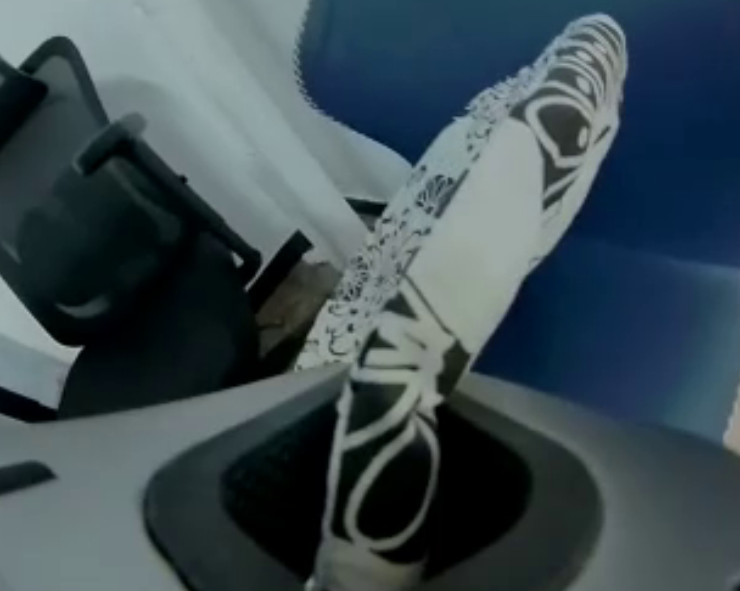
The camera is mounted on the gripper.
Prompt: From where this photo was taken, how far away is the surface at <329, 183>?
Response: approx. 29.7 in

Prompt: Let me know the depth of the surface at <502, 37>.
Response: approx. 7.9 in

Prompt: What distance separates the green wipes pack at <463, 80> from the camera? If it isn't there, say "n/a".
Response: n/a

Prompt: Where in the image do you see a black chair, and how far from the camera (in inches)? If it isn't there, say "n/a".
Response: <83, 207>, 26.9 in

